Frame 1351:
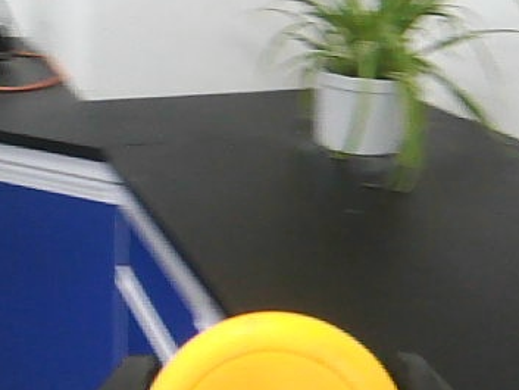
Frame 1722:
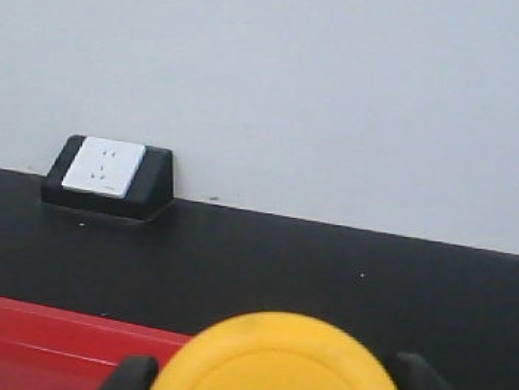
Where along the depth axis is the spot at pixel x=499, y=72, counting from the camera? about 0.814 meters
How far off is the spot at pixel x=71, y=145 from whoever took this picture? about 0.978 meters
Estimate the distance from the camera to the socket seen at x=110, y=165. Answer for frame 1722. about 0.945 meters
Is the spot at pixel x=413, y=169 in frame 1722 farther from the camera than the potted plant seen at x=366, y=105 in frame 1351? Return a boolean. false
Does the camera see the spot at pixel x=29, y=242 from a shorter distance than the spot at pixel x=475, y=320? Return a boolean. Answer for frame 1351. false
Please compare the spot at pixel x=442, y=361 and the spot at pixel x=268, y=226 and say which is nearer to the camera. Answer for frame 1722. the spot at pixel x=442, y=361
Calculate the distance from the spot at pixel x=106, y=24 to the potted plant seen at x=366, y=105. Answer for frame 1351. about 0.578 meters
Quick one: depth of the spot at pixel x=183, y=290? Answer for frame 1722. about 0.751 meters
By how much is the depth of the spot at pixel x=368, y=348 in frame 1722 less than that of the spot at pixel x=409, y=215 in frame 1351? 0.333 meters
